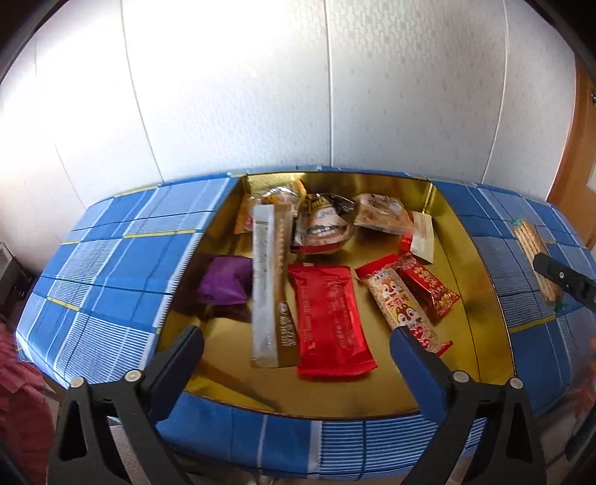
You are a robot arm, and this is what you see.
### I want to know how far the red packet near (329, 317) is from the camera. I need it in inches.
The camera is 7.7 inches from the red packet near (329, 317).

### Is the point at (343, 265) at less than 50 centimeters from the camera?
yes

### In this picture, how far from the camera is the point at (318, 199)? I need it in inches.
The point at (318, 199) sits about 11.5 inches away.

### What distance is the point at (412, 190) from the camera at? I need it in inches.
Roughly 11.5 inches from the viewpoint.

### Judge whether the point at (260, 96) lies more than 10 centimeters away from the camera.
yes

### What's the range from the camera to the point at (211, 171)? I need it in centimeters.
The depth is 46.4 centimeters.

